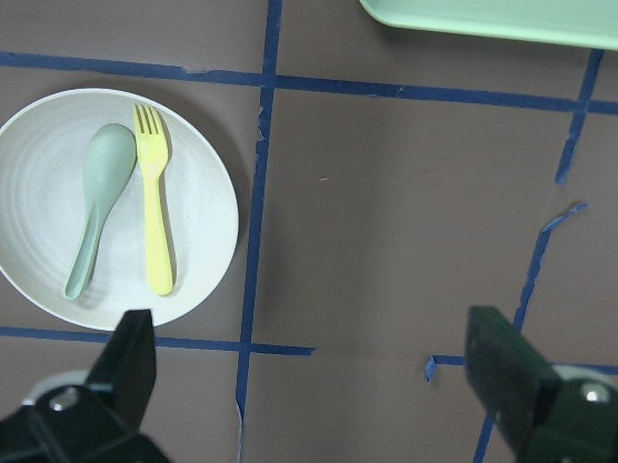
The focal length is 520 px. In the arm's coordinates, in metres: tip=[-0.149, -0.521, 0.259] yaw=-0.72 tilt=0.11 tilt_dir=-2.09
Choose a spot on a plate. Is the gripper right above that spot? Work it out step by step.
Plate: pixel (29, 185)
Going straight down, the gripper lands at: (286, 143)
Offset right in the image ≈ -0.200 m
Offset up in the image ≈ -0.028 m
Image right, in the arm's axes = (cos(yaw), sin(yaw)) = (cos(-0.72), sin(-0.72)) = (0.752, -0.659)
Image up, in the arm's axes = (-sin(yaw), cos(yaw)) = (0.659, 0.752)
Move = offset right × image right + offset up × image up = -0.200 × (0.752, -0.659) + (-0.028) × (0.659, 0.752) = (-0.169, 0.111) m
Target = tip + move = (-0.149, -0.521) + (-0.169, 0.111) = (-0.318, -0.410) m
Distance to move = √((-0.169)² + 0.111²) = 0.202 m
Lined up (within 0.02 m)? 0.202 ≥ 0.02, so no
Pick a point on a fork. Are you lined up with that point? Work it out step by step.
Fork: pixel (152, 147)
Going straight down, the gripper lands at: (286, 143)
Offset right in the image ≈ -0.101 m
Offset up in the image ≈ 0.002 m
Image right, in the arm's axes = (cos(yaw), sin(yaw)) = (cos(-0.72), sin(-0.72)) = (0.752, -0.659)
Image up, in the arm's axes = (-sin(yaw), cos(yaw)) = (0.659, 0.752)
Move = offset right × image right + offset up × image up = -0.101 × (0.752, -0.659) + 0.002 × (0.659, 0.752) = (-0.075, 0.068) m
Target = tip + move = (-0.149, -0.521) + (-0.075, 0.068) = (-0.224, -0.453) m
Distance to move = √((-0.075)² + 0.068²) = 0.101 m
Lined up (within 0.02 m)? 0.101 ≥ 0.02, so no
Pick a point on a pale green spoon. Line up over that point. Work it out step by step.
Pale green spoon: pixel (110, 160)
Going straight down, the gripper lands at: (286, 143)
Offset right in the image ≈ -0.133 m
Offset up in the image ≈ -0.008 m
Image right, in the arm's axes = (cos(yaw), sin(yaw)) = (cos(-0.72), sin(-0.72)) = (0.752, -0.659)
Image up, in the arm's axes = (-sin(yaw), cos(yaw)) = (0.659, 0.752)
Move = offset right × image right + offset up × image up = -0.133 × (0.752, -0.659) + (-0.008) × (0.659, 0.752) = (-0.105, 0.082) m
Target = tip + move = (-0.149, -0.521) + (-0.105, 0.082) = (-0.254, -0.439) m
Distance to move = √((-0.105)² + 0.082²) = 0.133 m
Lined up before the move (within 0.02 m)? 0.133 ≥ 0.02, so no
